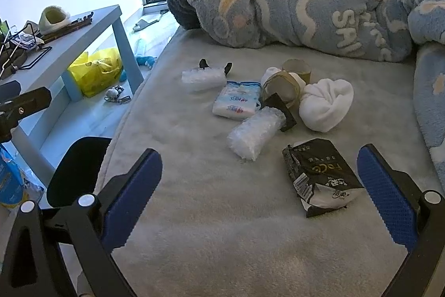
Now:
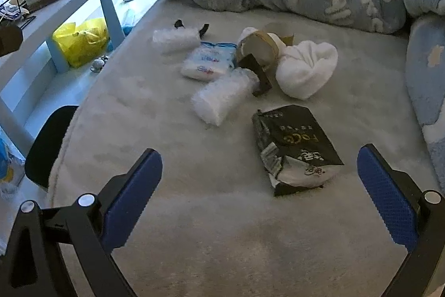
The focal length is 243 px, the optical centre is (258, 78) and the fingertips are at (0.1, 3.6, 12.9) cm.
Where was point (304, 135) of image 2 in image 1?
[329, 164]
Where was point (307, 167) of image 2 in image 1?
[334, 191]
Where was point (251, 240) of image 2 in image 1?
[290, 256]
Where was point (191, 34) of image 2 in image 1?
[218, 74]
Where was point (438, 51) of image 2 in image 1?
[442, 79]
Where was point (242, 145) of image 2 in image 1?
[276, 176]
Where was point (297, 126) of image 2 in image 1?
[323, 157]
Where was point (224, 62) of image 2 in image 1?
[252, 101]
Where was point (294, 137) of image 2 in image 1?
[321, 167]
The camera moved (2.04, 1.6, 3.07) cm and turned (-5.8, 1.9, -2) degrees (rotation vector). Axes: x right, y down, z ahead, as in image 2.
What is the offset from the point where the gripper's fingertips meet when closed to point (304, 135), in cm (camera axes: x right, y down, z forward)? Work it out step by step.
Match in image 1: (329, 164)
Lens distortion: too large to triangulate
Depth by eye ~ 19.1 cm
Right of the camera = (x - centre x) * depth / focal length = (304 - 258) * 19.1 / 243 = 3.6 cm
Down from the camera = (y - centre y) * depth / focal length = (135 - 78) * 19.1 / 243 = 4.5 cm
Offset = (right, down, depth) - fingertips = (3.6, 4.5, 19.1) - (0.1, 3.6, 12.9) = (3.5, 0.9, 6.2) cm
Is that point where the fingertips would close? no
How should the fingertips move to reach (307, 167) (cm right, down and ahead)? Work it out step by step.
Match in image 1: (334, 191)
Lens distortion: too large to triangulate
Depth by eye ~ 16.4 cm
Right of the camera ~ 3.5 cm
Down from the camera ~ 6.4 cm
Offset = (right, down, depth) - fingertips = (3.5, 6.4, 16.4) - (0.1, 3.6, 12.9) = (3.4, 2.8, 3.5) cm
Is that point where the fingertips would close? no
